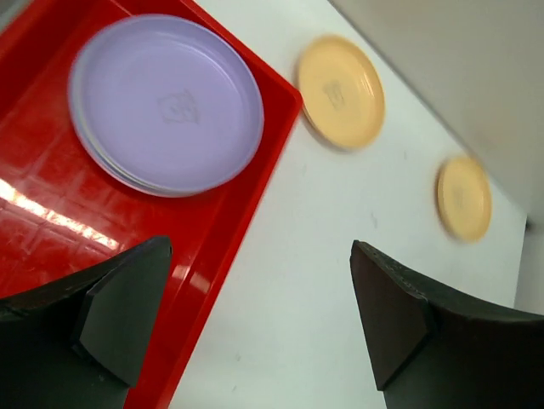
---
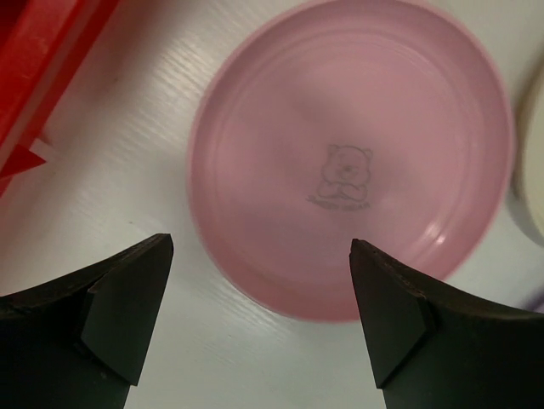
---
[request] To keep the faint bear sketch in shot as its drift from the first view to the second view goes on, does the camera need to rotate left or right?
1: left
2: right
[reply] 2
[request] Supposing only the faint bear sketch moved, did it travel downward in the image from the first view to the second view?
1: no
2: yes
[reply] 2
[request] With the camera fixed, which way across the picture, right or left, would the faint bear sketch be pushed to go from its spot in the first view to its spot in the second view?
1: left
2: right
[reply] 2
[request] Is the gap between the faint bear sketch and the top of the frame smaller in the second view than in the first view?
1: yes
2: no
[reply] 2
